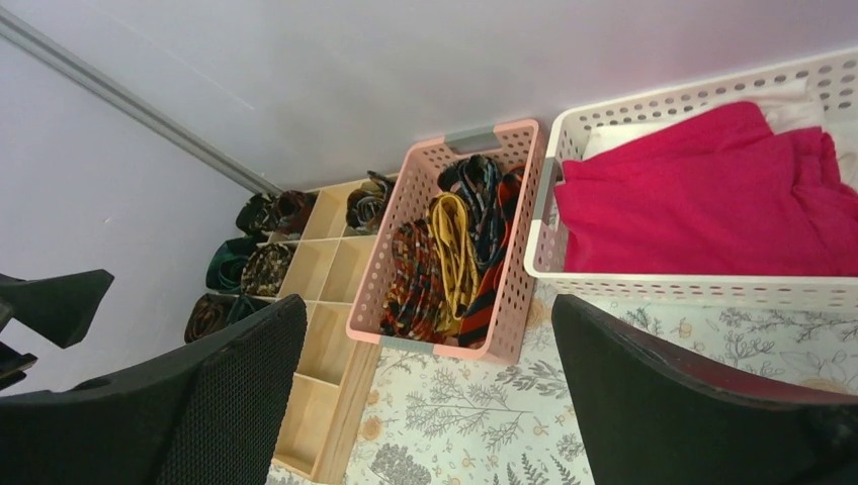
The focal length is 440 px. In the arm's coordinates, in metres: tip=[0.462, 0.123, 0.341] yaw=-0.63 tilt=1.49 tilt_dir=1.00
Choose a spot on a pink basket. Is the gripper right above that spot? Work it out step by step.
Pink basket: pixel (519, 138)
Going straight down, the gripper lands at: (635, 433)
Error right in the image ≈ -0.050 m
Error up in the image ≈ 0.351 m
Image right, in the arm's axes = (cos(yaw), sin(yaw)) = (cos(-0.63), sin(-0.63)) = (0.808, -0.589)
Image up, in the arm's axes = (-sin(yaw), cos(yaw)) = (0.589, 0.808)
Move = error right × image right + error up × image up = -0.050 × (0.808, -0.589) + 0.351 × (0.589, 0.808) = (0.166, 0.313) m
Target = tip + move = (0.462, 0.123) + (0.166, 0.313) = (0.628, 0.436) m
Length of the move = √(0.166² + 0.313²) = 0.354 m
Lined up (within 0.02 m)? 0.354 ≥ 0.02, so no
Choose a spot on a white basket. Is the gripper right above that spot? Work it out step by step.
White basket: pixel (764, 292)
Going straight down, the gripper lands at: (635, 433)
Error right in the image ≈ 0.117 m
Error up in the image ≈ 0.092 m
Image right, in the arm's axes = (cos(yaw), sin(yaw)) = (cos(-0.63), sin(-0.63)) = (0.808, -0.589)
Image up, in the arm's axes = (-sin(yaw), cos(yaw)) = (0.589, 0.808)
Move = error right × image right + error up × image up = 0.117 × (0.808, -0.589) + 0.092 × (0.589, 0.808) = (0.149, 0.005) m
Target = tip + move = (0.462, 0.123) + (0.149, 0.005) = (0.611, 0.128) m
Length of the move = √(0.149² + 0.005²) = 0.149 m
Lined up (within 0.02 m)? 0.149 ≥ 0.02, so no
